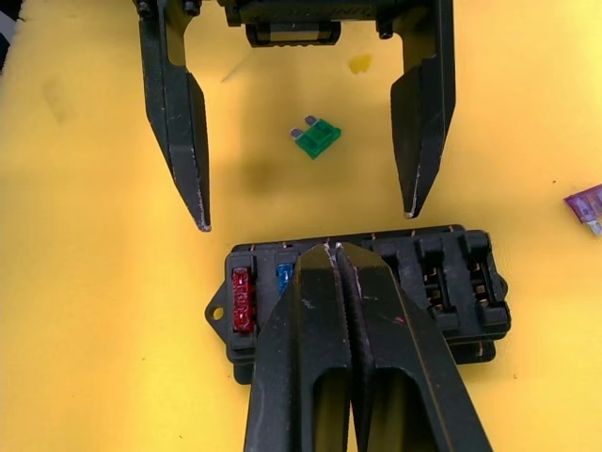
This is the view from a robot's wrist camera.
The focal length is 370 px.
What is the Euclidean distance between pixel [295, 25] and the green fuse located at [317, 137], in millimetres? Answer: Close to 48 mm.
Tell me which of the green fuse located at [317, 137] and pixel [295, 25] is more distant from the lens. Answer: The green fuse located at [317, 137] is farther.
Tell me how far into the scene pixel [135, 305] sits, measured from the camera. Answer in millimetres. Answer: Maybe 144 mm.
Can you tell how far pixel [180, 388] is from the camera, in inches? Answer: 5.3 in, roughly.
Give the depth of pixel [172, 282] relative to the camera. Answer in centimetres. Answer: Pixel [172, 282] sits about 14.7 cm away.
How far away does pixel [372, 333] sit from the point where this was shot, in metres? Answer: Its depth is about 0.064 m.
